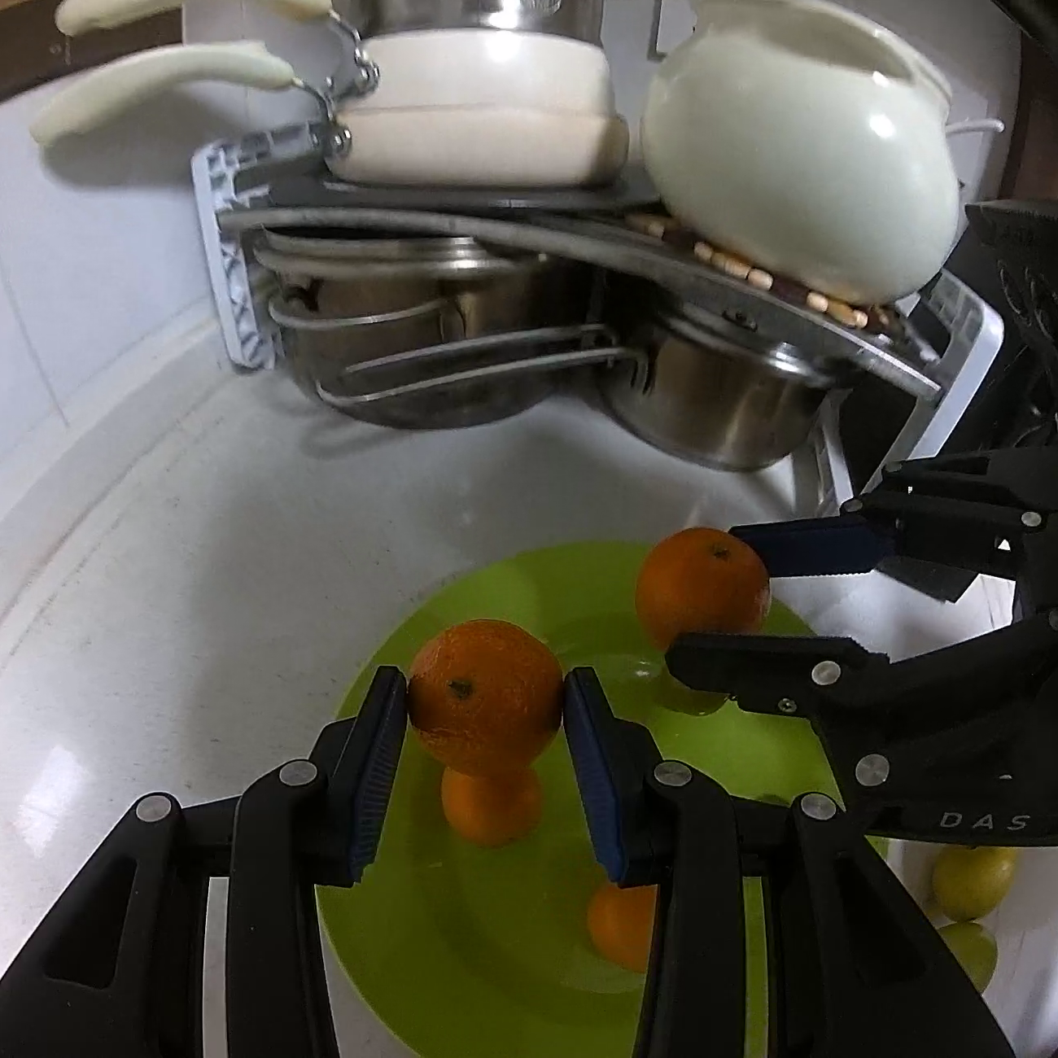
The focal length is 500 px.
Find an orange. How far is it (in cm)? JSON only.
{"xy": [487, 684], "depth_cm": 11.0}
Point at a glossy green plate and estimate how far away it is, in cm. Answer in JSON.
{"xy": [465, 946], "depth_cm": 12.2}
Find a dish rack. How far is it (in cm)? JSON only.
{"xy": [234, 174], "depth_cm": 19.9}
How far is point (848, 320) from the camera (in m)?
0.150
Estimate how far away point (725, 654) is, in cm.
11.3
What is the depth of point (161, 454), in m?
0.262
